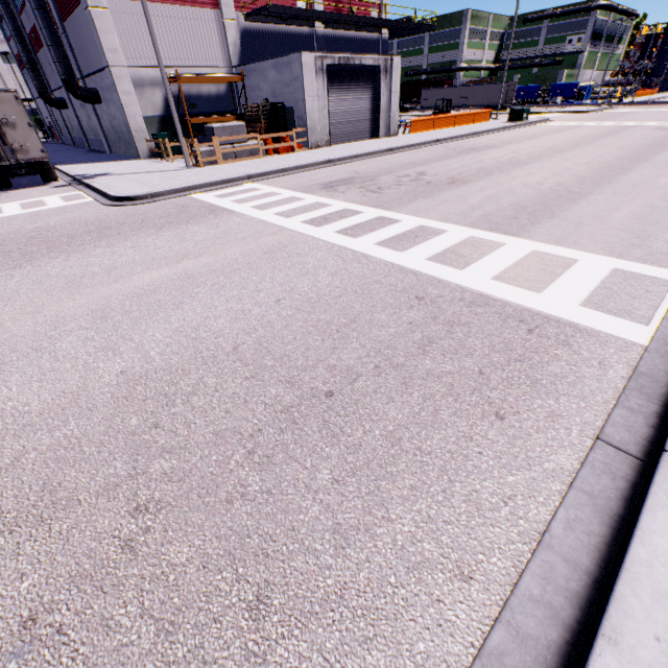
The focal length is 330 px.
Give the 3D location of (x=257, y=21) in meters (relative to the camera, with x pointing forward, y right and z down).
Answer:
(23.75, -5.46, -22.23)

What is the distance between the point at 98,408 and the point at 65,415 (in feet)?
1.13

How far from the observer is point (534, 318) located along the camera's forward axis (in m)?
4.88

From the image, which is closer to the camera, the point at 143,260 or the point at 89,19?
the point at 143,260

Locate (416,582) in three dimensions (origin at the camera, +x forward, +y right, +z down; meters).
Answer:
(2.30, 0.57, 1.72)

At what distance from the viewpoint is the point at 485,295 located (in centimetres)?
550

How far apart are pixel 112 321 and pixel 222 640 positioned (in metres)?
4.93

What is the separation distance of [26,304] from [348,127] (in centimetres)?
2324

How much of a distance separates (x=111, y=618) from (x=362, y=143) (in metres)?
26.1

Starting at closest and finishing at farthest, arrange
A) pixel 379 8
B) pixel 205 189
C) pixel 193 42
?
pixel 205 189, pixel 193 42, pixel 379 8

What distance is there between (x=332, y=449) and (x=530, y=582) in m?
1.75

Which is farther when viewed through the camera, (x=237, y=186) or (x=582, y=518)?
(x=237, y=186)

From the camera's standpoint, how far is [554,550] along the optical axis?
2.36 meters

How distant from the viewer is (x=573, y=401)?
3561 mm

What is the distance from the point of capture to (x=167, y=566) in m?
2.47

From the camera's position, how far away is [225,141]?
18203mm

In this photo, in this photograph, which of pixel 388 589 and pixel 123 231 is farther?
pixel 123 231

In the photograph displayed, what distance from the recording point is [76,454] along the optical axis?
11.0 feet

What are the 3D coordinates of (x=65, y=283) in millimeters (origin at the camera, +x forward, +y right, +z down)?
(6844, -5507, -1037)

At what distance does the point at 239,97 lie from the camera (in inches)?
946

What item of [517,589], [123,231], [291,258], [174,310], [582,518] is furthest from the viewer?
[123,231]

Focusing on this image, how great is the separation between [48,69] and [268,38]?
2378 cm

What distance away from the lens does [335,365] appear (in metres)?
4.25
